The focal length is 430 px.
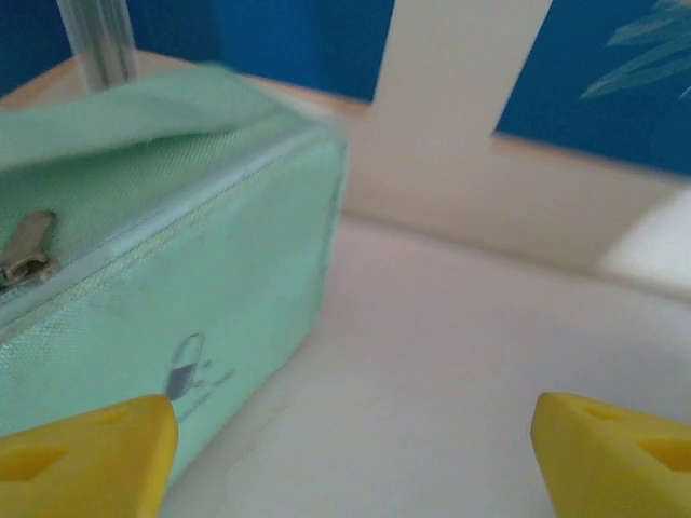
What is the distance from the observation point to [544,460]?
89 mm

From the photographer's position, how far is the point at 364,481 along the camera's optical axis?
12.13 inches

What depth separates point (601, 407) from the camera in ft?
0.27

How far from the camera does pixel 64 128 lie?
0.481 feet

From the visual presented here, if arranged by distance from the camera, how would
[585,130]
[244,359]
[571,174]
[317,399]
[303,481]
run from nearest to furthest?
[244,359] < [303,481] < [317,399] < [585,130] < [571,174]

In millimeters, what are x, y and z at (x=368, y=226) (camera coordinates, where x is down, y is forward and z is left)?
(-38, 496, -26)

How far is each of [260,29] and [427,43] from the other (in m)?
0.16

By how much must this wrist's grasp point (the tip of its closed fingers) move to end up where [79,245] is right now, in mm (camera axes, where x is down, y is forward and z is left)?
(-39, 35, 83)

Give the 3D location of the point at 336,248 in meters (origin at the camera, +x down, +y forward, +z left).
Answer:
(-0.011, 0.467, 0.011)

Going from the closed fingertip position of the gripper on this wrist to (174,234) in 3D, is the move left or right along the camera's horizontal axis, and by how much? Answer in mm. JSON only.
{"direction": "left", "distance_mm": 63}

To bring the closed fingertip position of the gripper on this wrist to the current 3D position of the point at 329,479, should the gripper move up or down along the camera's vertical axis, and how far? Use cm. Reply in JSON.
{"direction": "down", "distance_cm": 12.6}

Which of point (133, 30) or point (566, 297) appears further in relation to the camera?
point (566, 297)

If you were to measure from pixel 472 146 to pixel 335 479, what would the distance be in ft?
1.10

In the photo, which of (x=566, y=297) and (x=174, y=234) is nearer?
(x=174, y=234)

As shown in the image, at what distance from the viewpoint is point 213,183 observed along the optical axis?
0.16m

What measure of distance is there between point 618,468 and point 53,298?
0.14 metres

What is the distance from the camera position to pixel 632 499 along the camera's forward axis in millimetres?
63

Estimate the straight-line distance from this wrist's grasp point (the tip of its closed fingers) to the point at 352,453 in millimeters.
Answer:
254

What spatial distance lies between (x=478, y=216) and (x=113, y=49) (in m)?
0.43

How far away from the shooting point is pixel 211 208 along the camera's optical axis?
0.16m

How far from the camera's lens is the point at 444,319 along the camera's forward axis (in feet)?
1.38

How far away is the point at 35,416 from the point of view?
0.452 ft

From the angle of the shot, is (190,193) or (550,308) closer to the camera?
(190,193)

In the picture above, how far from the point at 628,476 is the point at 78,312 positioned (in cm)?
14.3

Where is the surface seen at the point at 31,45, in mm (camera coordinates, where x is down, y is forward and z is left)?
(-180, 357, 267)

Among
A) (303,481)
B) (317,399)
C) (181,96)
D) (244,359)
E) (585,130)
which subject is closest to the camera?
(181,96)

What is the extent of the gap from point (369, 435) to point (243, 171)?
0.25 meters
